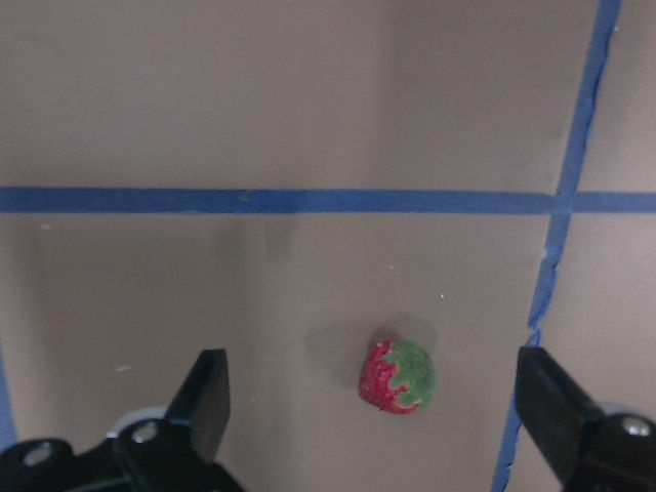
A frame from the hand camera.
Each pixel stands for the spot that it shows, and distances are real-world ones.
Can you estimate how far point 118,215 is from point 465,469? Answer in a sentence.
The direct distance between point 465,469 and point 118,215 works out to 8 inches.
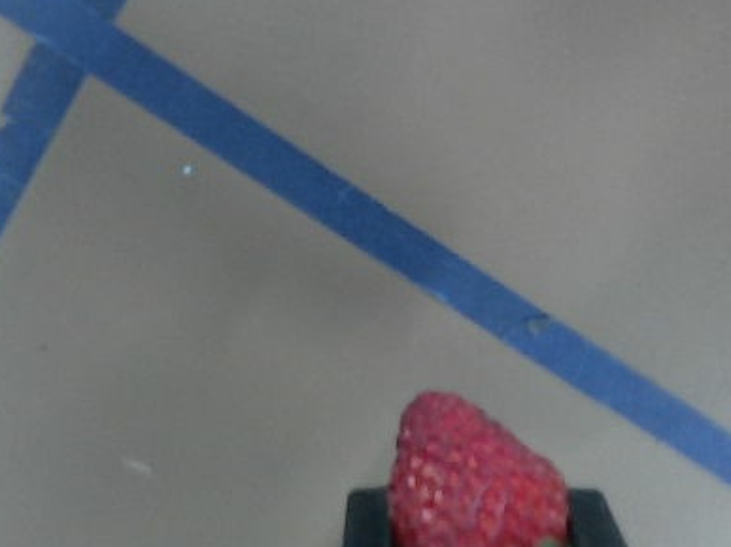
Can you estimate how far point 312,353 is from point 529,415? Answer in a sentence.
The direct distance between point 529,415 and point 312,353 works out to 2 inches.
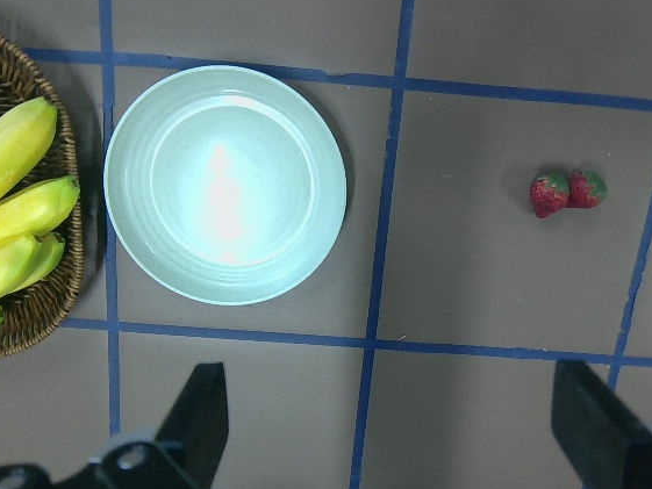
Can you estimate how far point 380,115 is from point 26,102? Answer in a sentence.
The direct distance between point 26,102 and point 380,115 works out to 11 inches.
